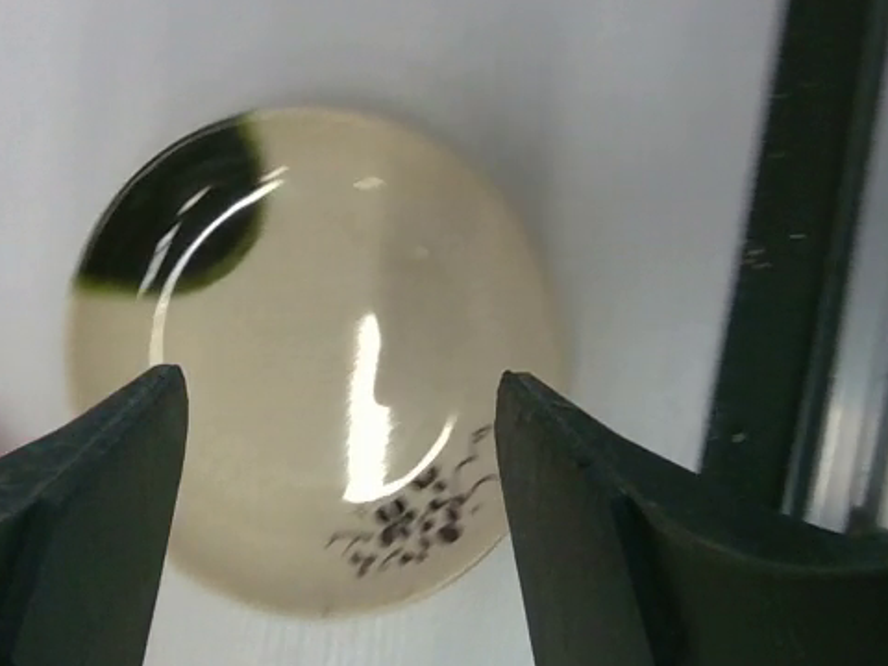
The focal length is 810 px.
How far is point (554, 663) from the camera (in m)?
0.105
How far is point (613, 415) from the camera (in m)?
0.235
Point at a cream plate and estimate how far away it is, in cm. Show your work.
Pixel: (309, 265)
Endpoints: (191, 136), (456, 575)
Size in pixels = √((456 - 191)² + (575 - 136)²) = 513 px
True size ≈ 15.4 cm
Distance = focal length · true size / size in pixels = 810 · 15.4 / 513 = 24.3 cm
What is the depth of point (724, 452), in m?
0.231
